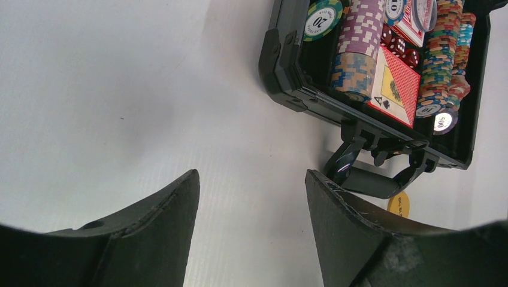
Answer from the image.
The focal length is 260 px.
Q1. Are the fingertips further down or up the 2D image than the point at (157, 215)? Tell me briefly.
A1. The fingertips are further up in the 2D image.

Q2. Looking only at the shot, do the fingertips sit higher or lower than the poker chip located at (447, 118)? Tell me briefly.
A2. The fingertips are lower in the shot.

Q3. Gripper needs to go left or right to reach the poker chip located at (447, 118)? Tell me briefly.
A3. Easy: right.

